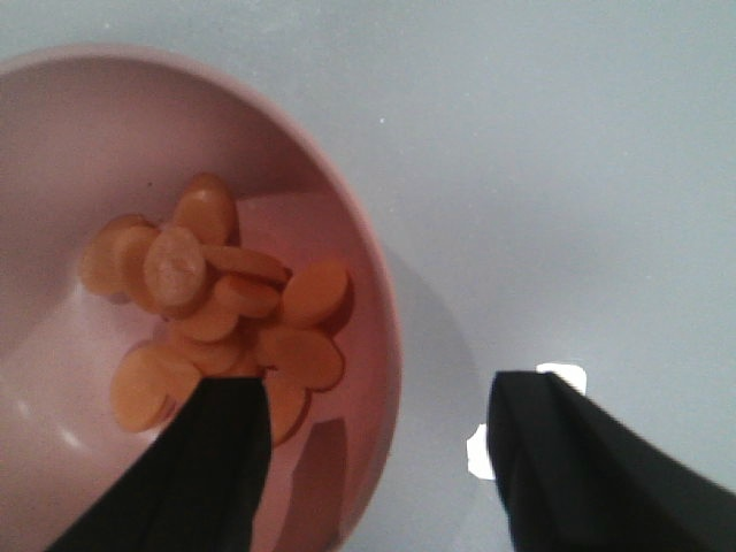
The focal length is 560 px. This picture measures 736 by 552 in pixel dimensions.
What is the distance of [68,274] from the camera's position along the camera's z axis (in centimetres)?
19.3

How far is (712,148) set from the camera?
0.609 ft

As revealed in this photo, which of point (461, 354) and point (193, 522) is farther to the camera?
point (461, 354)

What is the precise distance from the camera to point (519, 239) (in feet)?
0.616

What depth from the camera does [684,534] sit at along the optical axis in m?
0.065

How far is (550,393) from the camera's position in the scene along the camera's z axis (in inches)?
4.00

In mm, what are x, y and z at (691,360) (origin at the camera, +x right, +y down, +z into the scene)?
(105, 32, 187)

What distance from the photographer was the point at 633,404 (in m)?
0.188

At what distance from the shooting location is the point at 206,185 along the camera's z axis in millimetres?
177

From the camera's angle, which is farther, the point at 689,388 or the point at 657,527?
the point at 689,388

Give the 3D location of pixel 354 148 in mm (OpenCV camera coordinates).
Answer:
(-6, -39, 191)

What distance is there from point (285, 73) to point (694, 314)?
15.7 cm

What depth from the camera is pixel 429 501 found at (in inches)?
7.60

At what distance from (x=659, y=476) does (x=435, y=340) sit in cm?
11.8

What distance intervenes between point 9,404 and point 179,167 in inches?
3.73

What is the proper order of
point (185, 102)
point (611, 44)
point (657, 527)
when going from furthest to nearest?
point (611, 44)
point (185, 102)
point (657, 527)

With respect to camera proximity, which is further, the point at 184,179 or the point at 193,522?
the point at 184,179

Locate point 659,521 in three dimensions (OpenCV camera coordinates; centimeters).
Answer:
(3.4, 3.1, 6.8)

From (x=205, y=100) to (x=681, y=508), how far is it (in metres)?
0.148

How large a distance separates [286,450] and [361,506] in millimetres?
34

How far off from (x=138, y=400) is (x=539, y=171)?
0.492 ft

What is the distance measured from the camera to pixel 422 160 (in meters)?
0.189

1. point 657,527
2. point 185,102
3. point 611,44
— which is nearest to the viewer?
point 657,527
